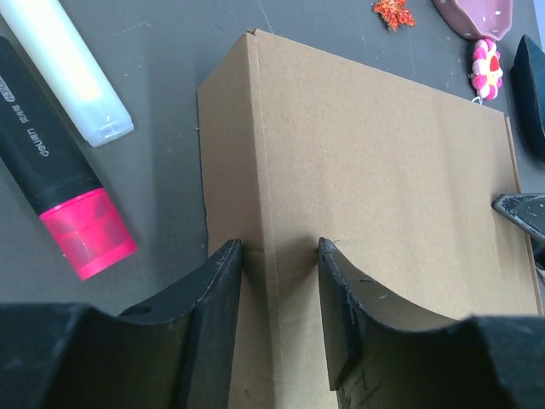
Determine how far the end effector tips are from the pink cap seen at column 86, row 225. The gap between the jaw tips and the pink cap seen at column 86, row 225 is about 0.082 meters.
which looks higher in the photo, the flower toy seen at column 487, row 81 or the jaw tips In the photo, the flower toy seen at column 487, row 81 appears higher than the jaw tips.
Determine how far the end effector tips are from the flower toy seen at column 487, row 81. The gap between the jaw tips and the flower toy seen at column 487, row 81 is about 0.376 meters.
